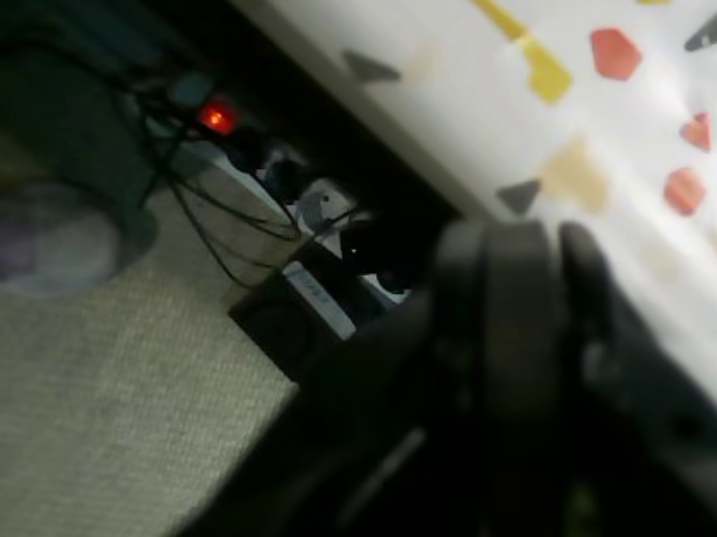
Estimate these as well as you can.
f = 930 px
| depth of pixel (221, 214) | 93 centimeters. |
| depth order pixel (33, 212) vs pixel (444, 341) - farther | Pixel (33, 212). |
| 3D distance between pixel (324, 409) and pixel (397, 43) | 7 centimeters. |
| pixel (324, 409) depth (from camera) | 9 centimeters. |
